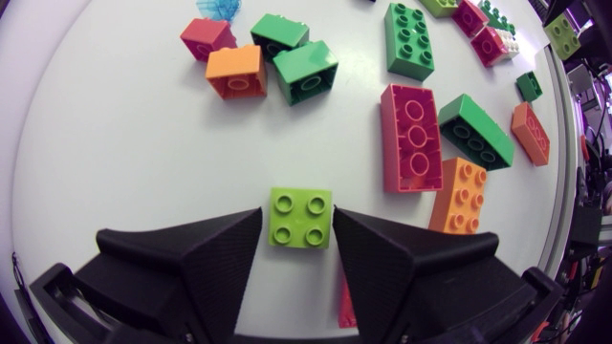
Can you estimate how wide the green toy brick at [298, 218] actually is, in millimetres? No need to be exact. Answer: 31 millimetres, roughly.
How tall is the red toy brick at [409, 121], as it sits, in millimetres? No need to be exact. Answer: Its top is 24 millimetres up.
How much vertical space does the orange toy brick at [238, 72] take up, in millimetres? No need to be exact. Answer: It stands 31 millimetres high.
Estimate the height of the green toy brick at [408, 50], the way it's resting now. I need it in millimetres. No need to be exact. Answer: It's 23 millimetres tall.
